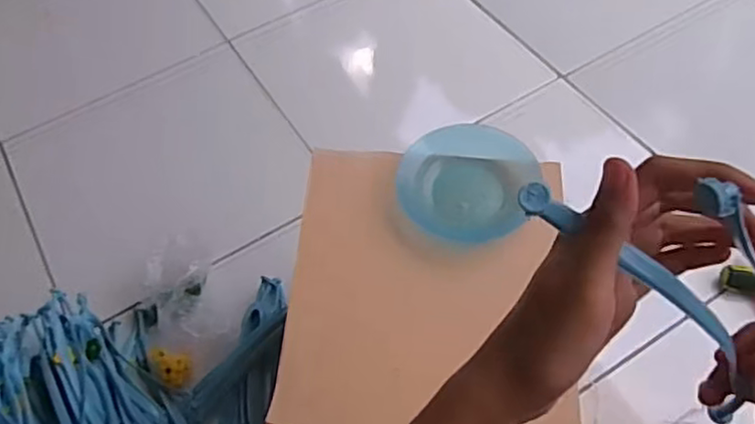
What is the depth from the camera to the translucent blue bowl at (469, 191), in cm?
63.1
